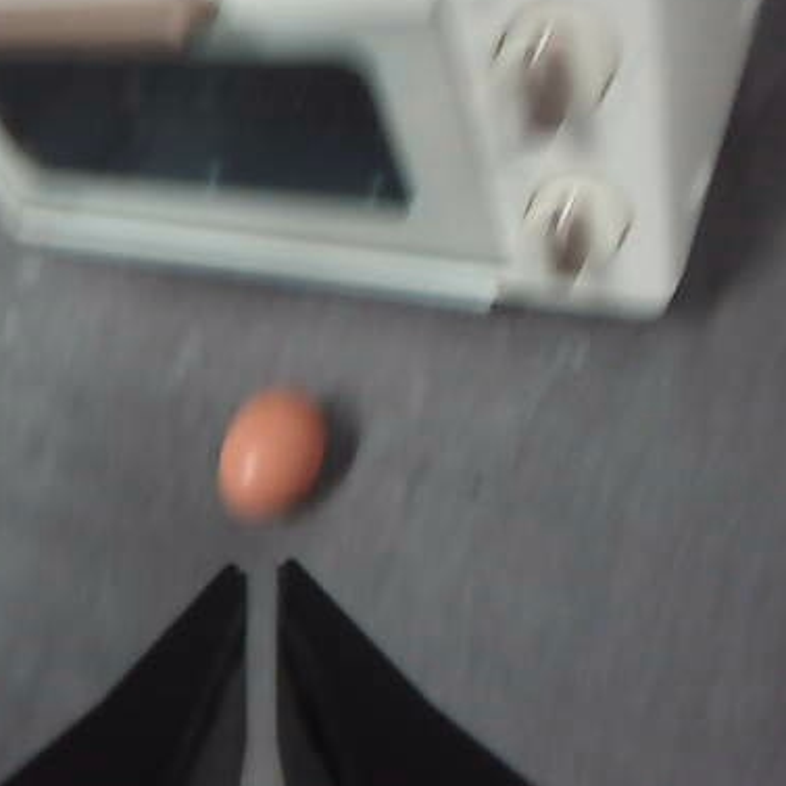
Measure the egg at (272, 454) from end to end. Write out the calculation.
Physical size ≈ 6.0 cm
Opposite edges: (256, 521), (289, 387)
Size in pixels = √((289 − 256)² + (521 − 387)²) = 138 px
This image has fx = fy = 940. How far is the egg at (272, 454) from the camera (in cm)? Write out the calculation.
Distance = focal length × physical size ÷ size in pixels = 940 × 6.0 ÷ 138 = 40.9 cm
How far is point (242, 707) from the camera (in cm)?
11.0
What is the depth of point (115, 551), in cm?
42.8
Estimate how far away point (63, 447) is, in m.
0.47
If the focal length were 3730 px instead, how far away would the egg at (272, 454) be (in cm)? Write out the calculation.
Distance = focal length × physical size ÷ size in pixels = 3730 × 6.0 ÷ 138 = 162.2 cm
